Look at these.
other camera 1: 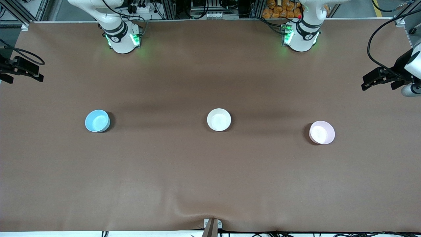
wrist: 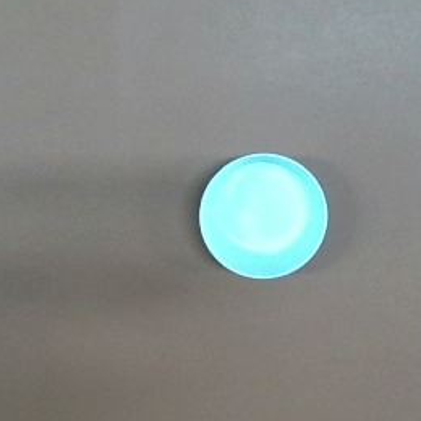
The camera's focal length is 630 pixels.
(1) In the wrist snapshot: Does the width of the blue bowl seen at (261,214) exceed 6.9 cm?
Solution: Yes
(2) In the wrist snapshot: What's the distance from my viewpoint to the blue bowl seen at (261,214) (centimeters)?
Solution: 61.8 cm, roughly.
